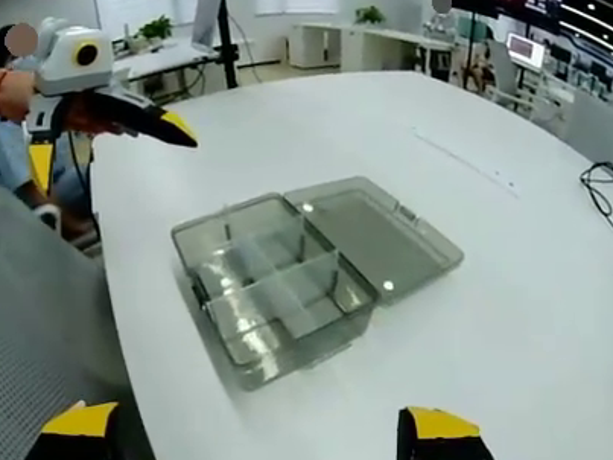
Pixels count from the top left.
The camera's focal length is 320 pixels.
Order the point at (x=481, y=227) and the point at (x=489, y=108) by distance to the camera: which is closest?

the point at (x=481, y=227)

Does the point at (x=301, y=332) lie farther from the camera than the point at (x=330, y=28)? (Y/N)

N

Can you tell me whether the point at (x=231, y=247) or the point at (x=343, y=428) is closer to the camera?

the point at (x=343, y=428)

